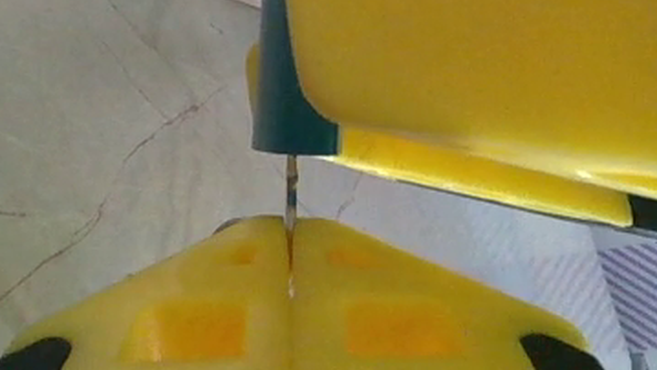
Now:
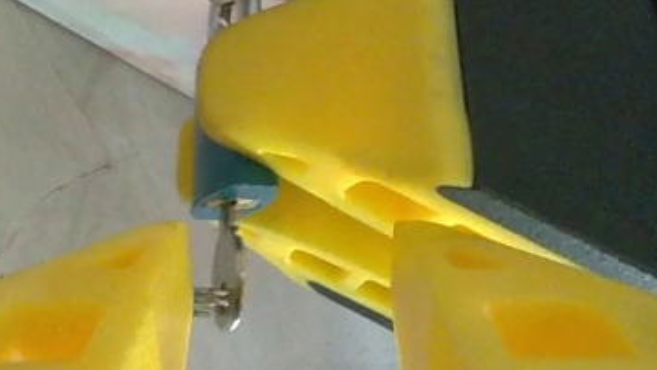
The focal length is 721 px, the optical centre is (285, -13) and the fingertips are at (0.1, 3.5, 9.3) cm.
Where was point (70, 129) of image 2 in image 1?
[142, 71]
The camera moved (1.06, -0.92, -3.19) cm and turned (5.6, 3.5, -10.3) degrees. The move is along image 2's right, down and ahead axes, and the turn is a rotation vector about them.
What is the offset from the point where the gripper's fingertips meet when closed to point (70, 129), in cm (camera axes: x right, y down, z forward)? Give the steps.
Match in image 1: (142, 71)
Lens distortion: small
Without the rotation = (142, 71) rotated by (-5.6, -3.5, 10.3) degrees = (74, 113)
Disparity in y = 113 - 129 = -16 px
Pixels from centre = 113 - (-13) = 126 px
Depth = (focal length * move down - pixels from centre * move ahead) / disparity = (721 * (-0.92) - 126 * (-3.19)) / (-16) = (-663.32 - (-401.94)) / (-16) = -261.38 / (-16) = 16.3 cm
Right of the camera = (x - centre x) * depth / focal length = (70 - 285) * 16.3 / 721 = -4.9 cm
Down from the camera = (y - centre y) * depth / focal length = (129 - (-13)) * 16.3 / 721 = 3.2 cm
From the fingertips = (right, down, depth) - fingertips = (-4.9, 3.2, 16.3) - (0.1, 3.5, 9.3) = (-5.0, -0.3, 7.0) cm
Between the fingers? no
